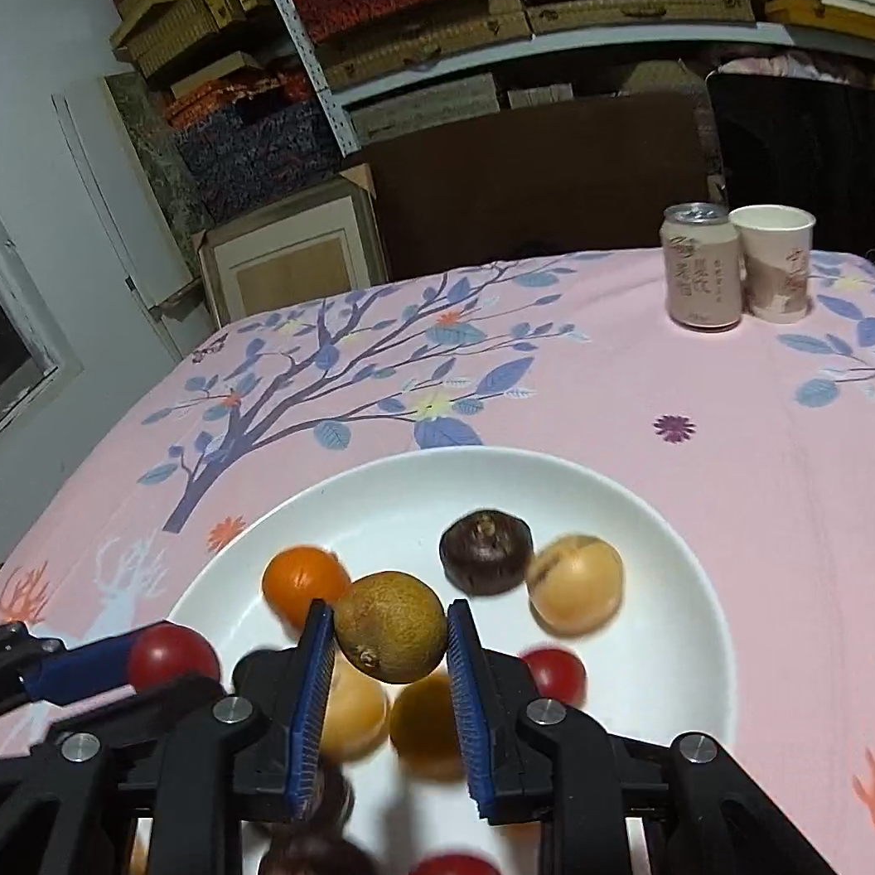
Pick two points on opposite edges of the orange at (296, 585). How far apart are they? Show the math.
Real size ≈ 3.7 cm
Edge pixels: (271, 606), (334, 555)
Size in the image = √((334 - 271)² + (606 - 555)²) = 81 px
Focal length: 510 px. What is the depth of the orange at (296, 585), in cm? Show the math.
Depth = focal length · real size / size in the image = 510 · 3.7 / 81 = 23.3 cm
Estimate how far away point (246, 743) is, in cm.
7.2
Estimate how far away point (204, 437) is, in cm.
46.0
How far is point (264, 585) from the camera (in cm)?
23.0
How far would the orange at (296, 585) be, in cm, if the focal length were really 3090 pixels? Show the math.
Depth = focal length · real size / size in the image = 3090 · 3.7 / 81 = 141.1 cm
